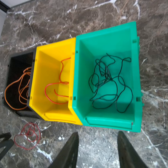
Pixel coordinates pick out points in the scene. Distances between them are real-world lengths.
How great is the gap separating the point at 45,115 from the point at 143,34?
1.026 ft

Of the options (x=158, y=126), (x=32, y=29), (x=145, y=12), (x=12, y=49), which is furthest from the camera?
(x=12, y=49)

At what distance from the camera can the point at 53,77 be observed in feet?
0.984

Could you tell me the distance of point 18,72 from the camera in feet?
1.114

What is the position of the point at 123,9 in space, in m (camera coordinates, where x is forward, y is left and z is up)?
(0.243, -0.109, 0.192)

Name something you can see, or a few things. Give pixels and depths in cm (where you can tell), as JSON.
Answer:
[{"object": "loose red cable", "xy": [29, 133]}, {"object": "green bin", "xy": [136, 73], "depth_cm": 13.6}, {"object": "yellow bin", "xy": [50, 48], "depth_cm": 24.7}]

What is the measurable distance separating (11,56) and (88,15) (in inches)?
10.48

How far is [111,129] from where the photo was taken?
21.5cm

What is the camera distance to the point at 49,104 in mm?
285

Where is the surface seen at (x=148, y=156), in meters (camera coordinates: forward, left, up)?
(0.172, -0.129, -0.136)

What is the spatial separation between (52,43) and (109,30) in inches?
5.63

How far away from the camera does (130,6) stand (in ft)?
0.764

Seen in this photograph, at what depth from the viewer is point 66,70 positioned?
306 mm

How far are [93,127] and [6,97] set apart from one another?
265 millimetres

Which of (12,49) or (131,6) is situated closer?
(131,6)

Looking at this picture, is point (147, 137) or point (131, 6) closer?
point (147, 137)

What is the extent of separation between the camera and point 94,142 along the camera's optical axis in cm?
23.1

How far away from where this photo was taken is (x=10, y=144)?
27.9cm
